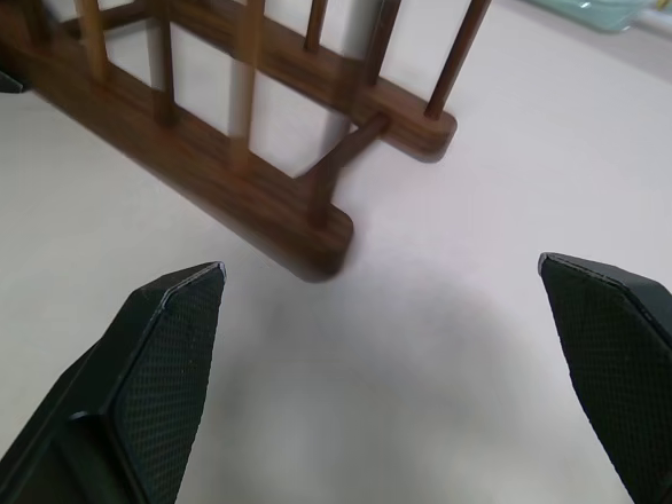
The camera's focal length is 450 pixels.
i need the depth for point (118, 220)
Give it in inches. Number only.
6.3
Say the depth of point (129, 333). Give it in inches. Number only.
2.7
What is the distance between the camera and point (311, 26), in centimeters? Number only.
22.7
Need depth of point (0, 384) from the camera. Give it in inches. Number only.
4.5
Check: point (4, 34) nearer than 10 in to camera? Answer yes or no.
Yes
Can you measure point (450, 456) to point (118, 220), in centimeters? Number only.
13.3
